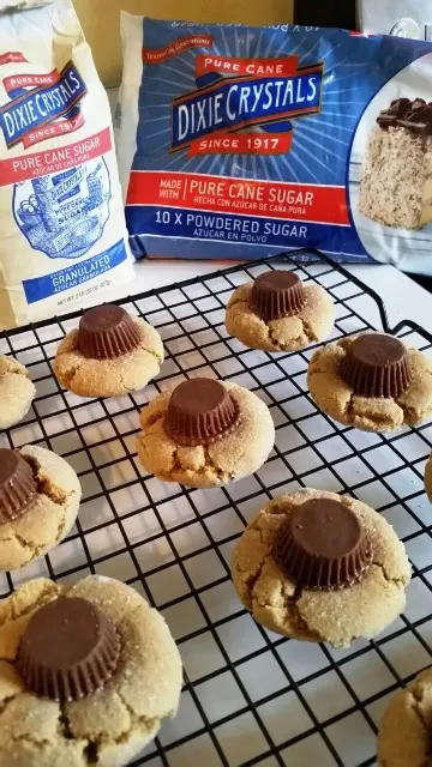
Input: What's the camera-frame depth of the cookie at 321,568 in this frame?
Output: I'd estimate 33.9 centimetres.
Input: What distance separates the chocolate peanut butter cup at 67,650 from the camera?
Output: About 31.7 centimetres.
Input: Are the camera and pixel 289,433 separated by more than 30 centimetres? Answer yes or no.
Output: yes
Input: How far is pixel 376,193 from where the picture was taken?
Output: It's 48.0 centimetres away.
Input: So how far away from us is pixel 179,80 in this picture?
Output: Looks like 48.6 centimetres.
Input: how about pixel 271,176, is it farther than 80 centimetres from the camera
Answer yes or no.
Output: no
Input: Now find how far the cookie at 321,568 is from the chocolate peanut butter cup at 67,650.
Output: approx 8.2 centimetres
